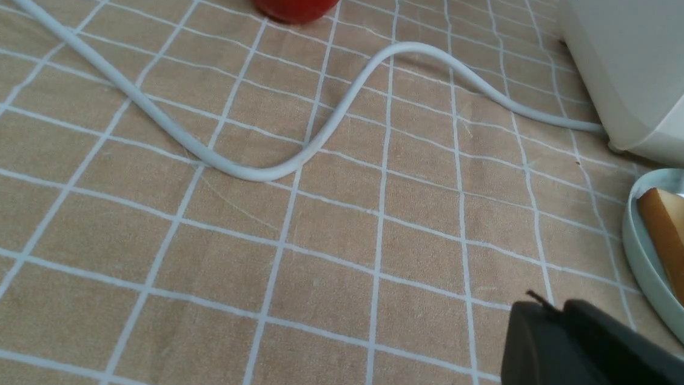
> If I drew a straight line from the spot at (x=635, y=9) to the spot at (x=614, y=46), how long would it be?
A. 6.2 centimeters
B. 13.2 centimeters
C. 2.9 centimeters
C.
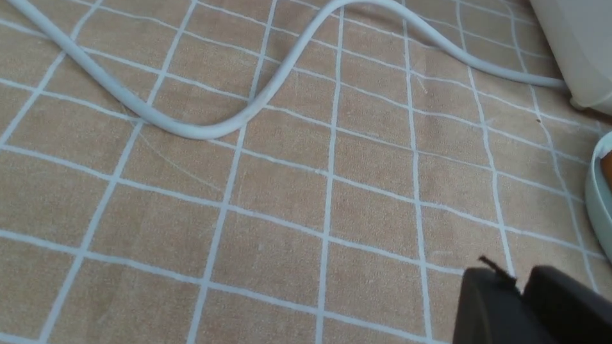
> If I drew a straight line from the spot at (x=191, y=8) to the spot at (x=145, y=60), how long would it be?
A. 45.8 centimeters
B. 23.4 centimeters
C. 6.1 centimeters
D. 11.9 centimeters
C.
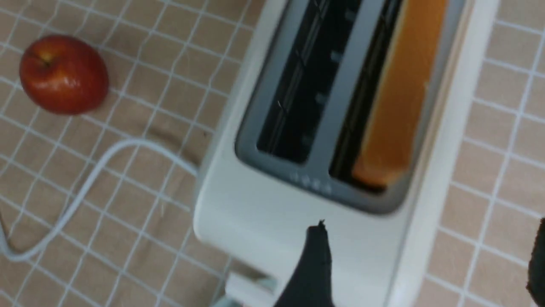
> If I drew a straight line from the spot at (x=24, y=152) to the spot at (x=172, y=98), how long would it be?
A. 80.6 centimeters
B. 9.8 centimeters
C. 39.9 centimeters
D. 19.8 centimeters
D.
